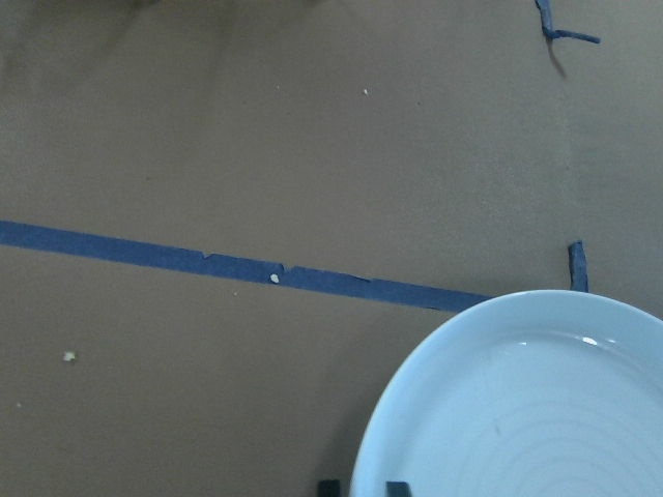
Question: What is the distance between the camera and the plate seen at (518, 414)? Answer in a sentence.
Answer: The estimated depth of the plate seen at (518, 414) from the camera is 20.3 centimetres.

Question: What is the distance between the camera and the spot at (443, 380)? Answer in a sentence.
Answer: The estimated depth of the spot at (443, 380) from the camera is 19.7 centimetres.

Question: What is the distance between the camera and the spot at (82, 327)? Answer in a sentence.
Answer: The estimated depth of the spot at (82, 327) from the camera is 18.7 centimetres.

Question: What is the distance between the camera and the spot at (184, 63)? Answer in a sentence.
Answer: The estimated depth of the spot at (184, 63) from the camera is 24.4 centimetres.

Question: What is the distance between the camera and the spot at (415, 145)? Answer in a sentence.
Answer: The estimated depth of the spot at (415, 145) from the camera is 25.1 centimetres.

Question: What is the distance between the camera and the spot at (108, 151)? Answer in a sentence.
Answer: The estimated depth of the spot at (108, 151) from the camera is 21.8 centimetres.

